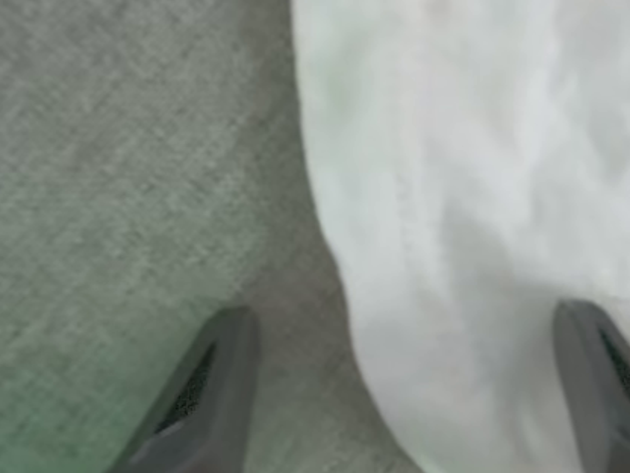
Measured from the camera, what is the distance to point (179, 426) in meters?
0.08

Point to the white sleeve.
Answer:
(598, 97)

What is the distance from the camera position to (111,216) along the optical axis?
0.341 feet

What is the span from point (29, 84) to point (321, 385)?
57 mm

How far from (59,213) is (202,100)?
24 millimetres

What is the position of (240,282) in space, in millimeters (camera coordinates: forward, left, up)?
(109, 10, -6)

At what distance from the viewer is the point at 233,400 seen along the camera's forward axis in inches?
3.50

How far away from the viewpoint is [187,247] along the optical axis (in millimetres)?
107

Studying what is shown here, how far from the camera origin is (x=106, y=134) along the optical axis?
10.3 cm

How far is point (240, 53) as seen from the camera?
10.7 centimetres

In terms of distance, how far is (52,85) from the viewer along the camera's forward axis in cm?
10.1

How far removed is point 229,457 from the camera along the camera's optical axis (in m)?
0.09

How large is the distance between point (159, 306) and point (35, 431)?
2.2 cm

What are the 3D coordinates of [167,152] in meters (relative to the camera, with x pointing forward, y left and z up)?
(0.105, 0.020, 0.012)

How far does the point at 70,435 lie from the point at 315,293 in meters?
0.04
